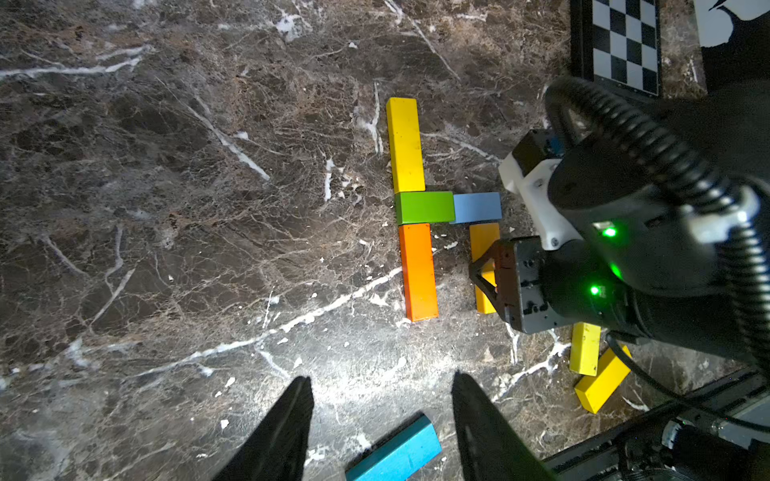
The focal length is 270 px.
Query: Lining up with the long yellow block at (404, 145) — what's the left/right and up/down move for the gripper? (Unit: inches)
Result: right: 1.0 and up: 1.5
Query: Within 2 inches, is the end effector aimed at the blue block at (477, 207)?
Result: No
Query: gripper axis vs the orange block at (417, 272): inside 2 inches?
Result: No
Query: After going 5 inches forward, am I still short of the long yellow block at (404, 145)?
Result: Yes
Query: Does the green block at (424, 207) appear on the left or right relative to the tool tip?
Result: right
Query: How much approach distance remains between the fingertips and the orange block at (417, 272)? (Unit: inches)
Result: 6.3
Query: In the approach direction, what's the distance between the fingertips and the blue block at (477, 207)? (Unit: inches)
Result: 8.3
